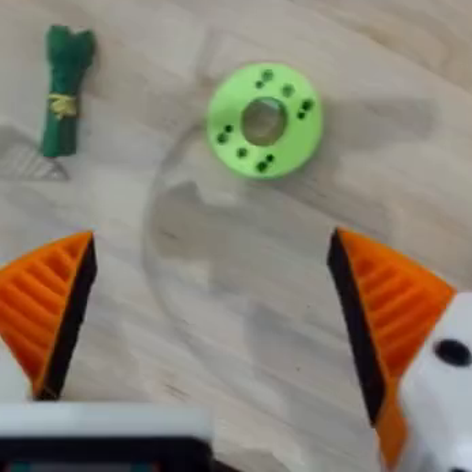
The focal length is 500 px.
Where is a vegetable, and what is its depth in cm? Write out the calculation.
Pixel: (65, 87)
Edges: (64, 155), (72, 30)
Apparent span = √((72 - 64)² + (155 - 30)²) = 125 px
Physical span ≈ 9.6 cm
Depth = focal length × physical span / apparent span = 500 × 9.6 / 125 = 38.4 cm
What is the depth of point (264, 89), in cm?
37.7
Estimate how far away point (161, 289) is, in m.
0.430
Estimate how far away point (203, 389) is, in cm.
44.4
